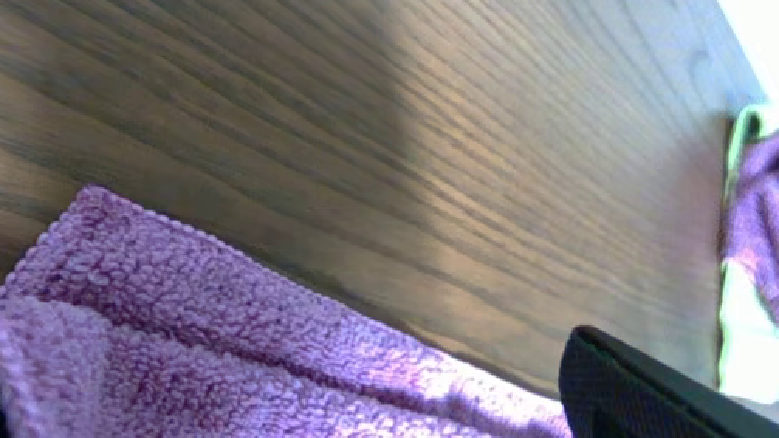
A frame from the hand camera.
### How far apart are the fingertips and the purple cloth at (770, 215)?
44.7 centimetres

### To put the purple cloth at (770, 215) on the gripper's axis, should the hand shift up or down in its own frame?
down

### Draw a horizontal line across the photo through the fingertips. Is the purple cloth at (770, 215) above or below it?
above

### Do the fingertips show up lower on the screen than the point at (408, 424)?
no

